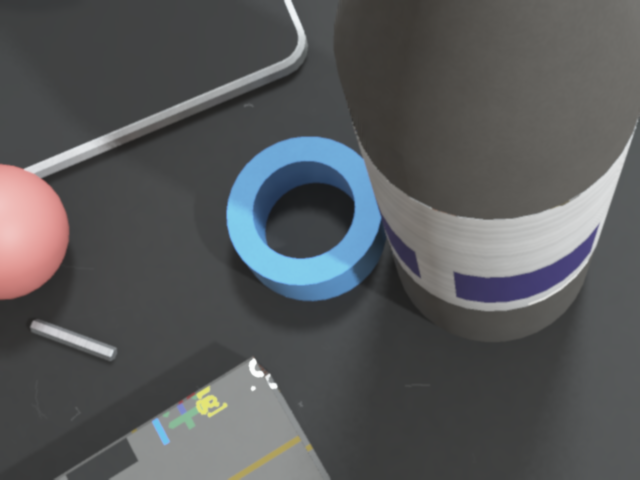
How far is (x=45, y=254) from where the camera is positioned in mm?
313

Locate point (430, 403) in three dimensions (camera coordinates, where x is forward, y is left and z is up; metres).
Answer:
(0.307, -0.033, -0.049)

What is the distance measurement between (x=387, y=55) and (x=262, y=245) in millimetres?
147

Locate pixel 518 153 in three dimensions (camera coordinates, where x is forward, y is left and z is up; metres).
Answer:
(0.175, -0.034, 0.015)

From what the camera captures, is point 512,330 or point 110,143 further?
point 110,143

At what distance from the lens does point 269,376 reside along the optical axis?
0.316 metres

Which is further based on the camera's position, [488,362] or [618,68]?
[488,362]

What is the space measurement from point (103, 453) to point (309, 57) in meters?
0.148

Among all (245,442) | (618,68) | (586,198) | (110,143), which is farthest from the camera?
(110,143)

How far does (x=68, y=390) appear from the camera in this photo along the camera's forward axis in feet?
1.070

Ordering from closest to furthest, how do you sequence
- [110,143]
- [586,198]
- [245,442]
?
[586,198] → [245,442] → [110,143]

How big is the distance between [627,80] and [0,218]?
7.78 inches

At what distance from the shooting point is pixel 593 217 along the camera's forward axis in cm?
22.6

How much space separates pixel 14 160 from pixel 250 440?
0.430 feet

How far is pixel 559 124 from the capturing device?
0.561 feet

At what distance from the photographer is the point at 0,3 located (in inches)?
14.42

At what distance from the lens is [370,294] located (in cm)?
32.0

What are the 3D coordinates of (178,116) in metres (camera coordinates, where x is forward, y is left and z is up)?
(0.346, 0.048, 0.042)

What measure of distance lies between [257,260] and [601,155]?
0.469 ft

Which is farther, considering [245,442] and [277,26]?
[277,26]

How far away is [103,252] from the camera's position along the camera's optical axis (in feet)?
1.112

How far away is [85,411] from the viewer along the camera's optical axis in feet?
1.060
